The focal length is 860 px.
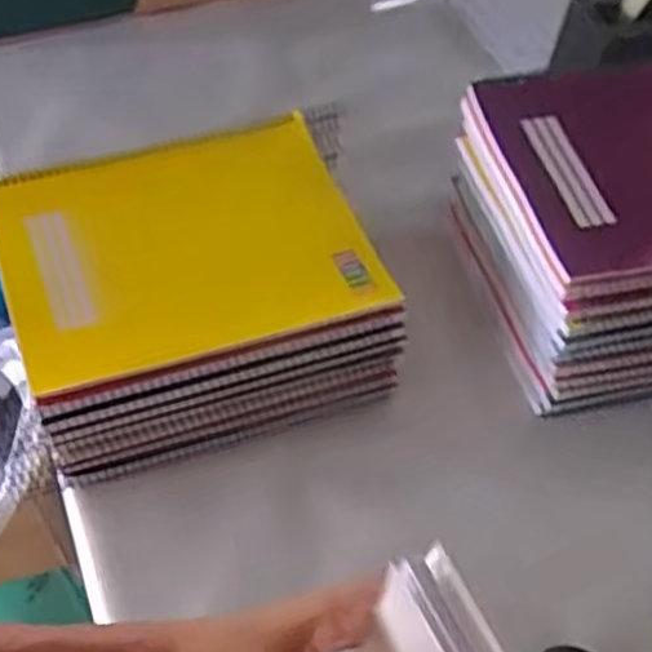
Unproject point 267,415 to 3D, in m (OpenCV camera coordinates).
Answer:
(-0.041, 0.063, 0.594)

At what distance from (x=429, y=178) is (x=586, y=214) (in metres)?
0.167

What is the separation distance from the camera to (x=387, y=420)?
621mm

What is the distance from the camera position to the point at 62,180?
618 mm

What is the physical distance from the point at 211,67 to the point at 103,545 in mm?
520

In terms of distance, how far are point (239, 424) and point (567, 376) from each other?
0.225 metres

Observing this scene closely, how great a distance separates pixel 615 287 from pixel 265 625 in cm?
33.0

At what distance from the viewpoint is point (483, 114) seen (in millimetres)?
657

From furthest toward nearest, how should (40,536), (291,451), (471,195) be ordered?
(40,536) → (471,195) → (291,451)

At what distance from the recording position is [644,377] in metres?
0.616

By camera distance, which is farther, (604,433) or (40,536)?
(40,536)

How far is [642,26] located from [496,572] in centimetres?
45.9

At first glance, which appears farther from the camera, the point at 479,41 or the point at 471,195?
the point at 479,41

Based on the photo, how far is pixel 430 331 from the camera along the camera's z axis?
673mm

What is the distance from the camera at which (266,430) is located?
60.3cm

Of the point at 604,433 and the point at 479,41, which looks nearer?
the point at 604,433

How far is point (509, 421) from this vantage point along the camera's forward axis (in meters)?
0.621

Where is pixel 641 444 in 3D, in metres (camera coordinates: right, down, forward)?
(0.219, 0.086, 0.616)

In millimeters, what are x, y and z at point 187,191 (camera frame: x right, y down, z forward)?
(-104, -97, 653)

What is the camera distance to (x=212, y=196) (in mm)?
659

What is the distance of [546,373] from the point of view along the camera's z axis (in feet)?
1.961

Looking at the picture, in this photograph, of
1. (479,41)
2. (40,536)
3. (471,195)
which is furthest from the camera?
(479,41)

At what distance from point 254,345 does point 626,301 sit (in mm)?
238
